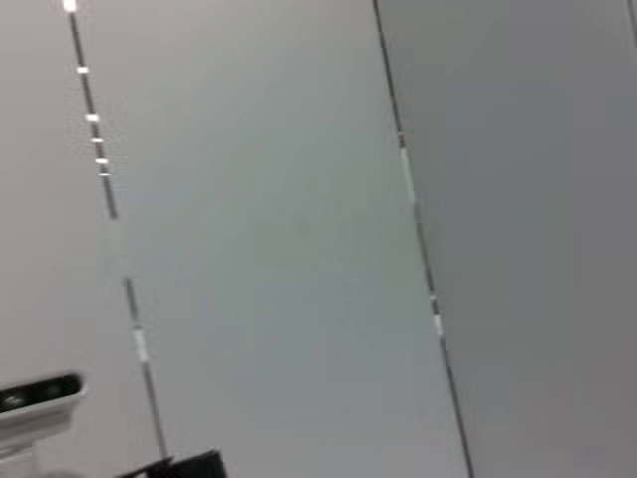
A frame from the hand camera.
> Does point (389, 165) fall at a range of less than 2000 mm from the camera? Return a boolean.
true
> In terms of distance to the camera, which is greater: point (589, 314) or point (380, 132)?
I'd go with point (380, 132).
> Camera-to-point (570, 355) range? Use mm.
It's 655 mm away.
